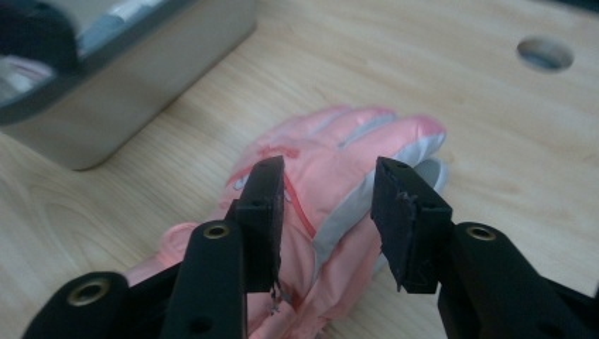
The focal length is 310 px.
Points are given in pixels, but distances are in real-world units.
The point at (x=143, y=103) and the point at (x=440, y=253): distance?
~266 mm

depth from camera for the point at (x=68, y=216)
Roughly 242 mm.

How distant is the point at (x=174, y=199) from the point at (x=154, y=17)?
About 139 mm.

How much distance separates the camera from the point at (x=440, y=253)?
Roughly 74 mm.

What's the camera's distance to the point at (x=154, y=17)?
227 mm or so.

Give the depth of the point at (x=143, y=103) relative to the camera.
Close to 265 mm.

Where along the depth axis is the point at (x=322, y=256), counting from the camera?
Somewhere near 131 mm.

